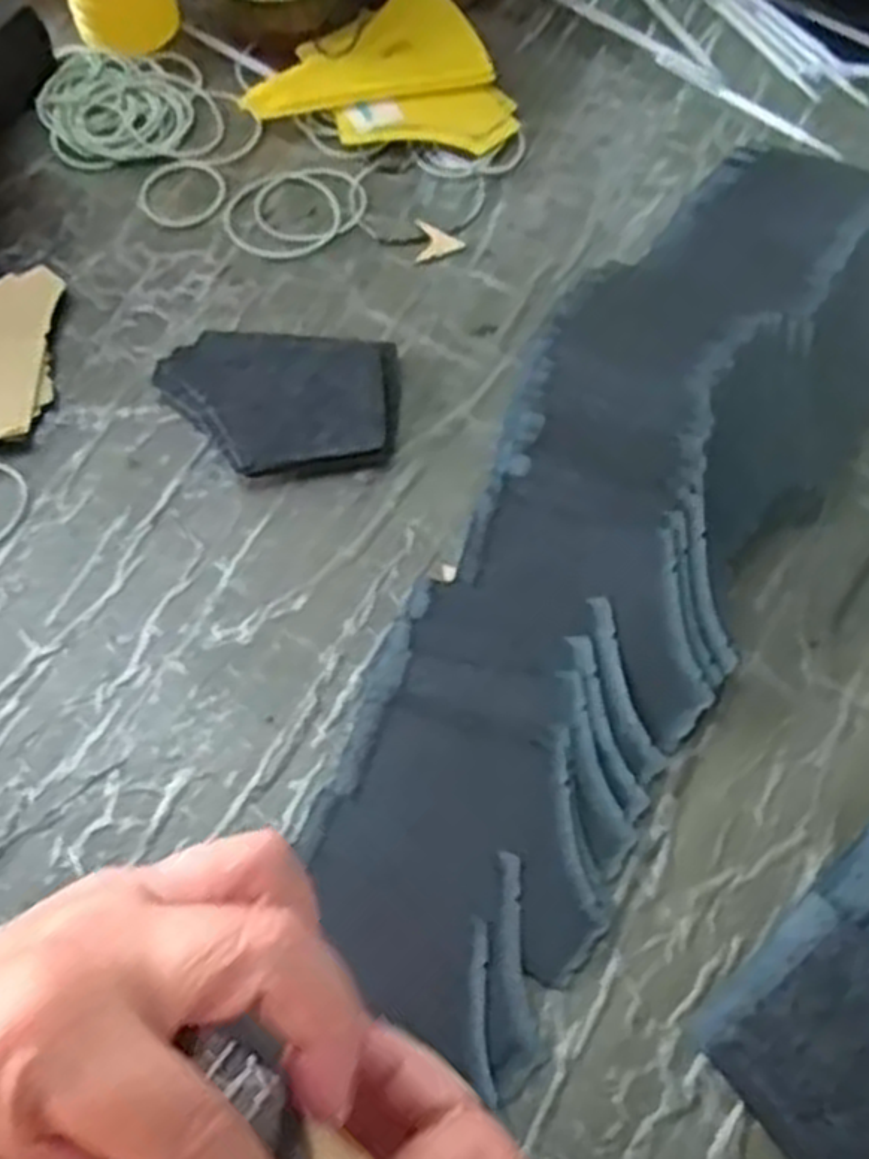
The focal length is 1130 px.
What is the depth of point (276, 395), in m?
0.478
